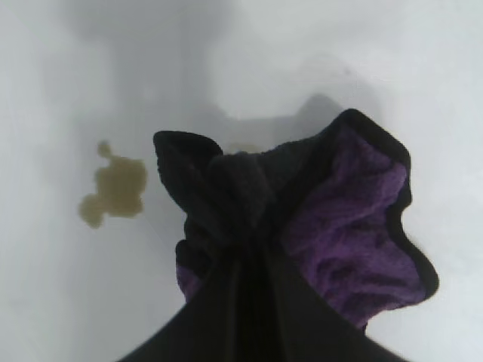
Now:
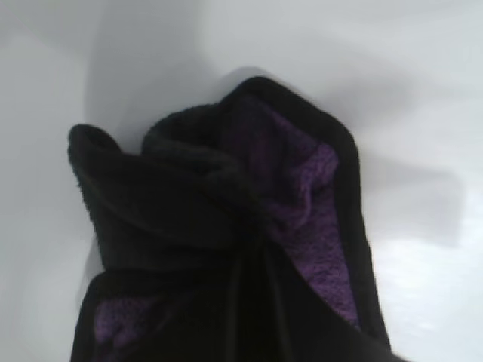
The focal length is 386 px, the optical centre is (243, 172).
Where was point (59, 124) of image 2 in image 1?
[36, 195]
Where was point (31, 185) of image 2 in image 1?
[29, 237]
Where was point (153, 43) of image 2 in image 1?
[73, 134]
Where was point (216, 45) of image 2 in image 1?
[105, 125]
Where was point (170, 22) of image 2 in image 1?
[79, 120]
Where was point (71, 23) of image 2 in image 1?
[30, 136]
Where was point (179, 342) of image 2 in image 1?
on the gripper
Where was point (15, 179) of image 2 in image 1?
[20, 236]
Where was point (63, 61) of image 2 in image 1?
[31, 158]
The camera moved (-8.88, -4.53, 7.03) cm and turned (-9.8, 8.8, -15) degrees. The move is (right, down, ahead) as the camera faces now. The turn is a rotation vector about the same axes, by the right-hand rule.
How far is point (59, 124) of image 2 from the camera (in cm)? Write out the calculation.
Match in image 1: (36, 195)
Lens distortion: small
Without the rotation = (36, 195) rotated by (9.8, -8.8, 15) degrees = (-42, 59)
Disparity in x = -42 - 59 = -101 px
Pixels from centre = -42 - 243 = -285 px
Depth = (focal length * move right - pixels from centre * move ahead) / disparity = (386 * (-8.88) - (-285) * 7.03) / (-101) = (-3427.68 - (-2003.55)) / (-101) = -1424.13 / (-101) = 14.1 cm
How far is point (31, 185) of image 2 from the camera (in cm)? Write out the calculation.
Match in image 1: (29, 237)
Lens distortion: small
Without the rotation = (29, 237) rotated by (9.8, -8.8, 15) degrees = (-57, 103)
Disparity in x = -57 - 31 = -88 px
Pixels from centre = -57 - 243 = -300 px
Depth = (focal length * move right - pixels from centre * move ahead) / disparity = (386 * (-8.88) - (-300) * 7.03) / (-88) = (-3427.68 - (-2109)) / (-88) = -1318.68 / (-88) = 15.0 cm
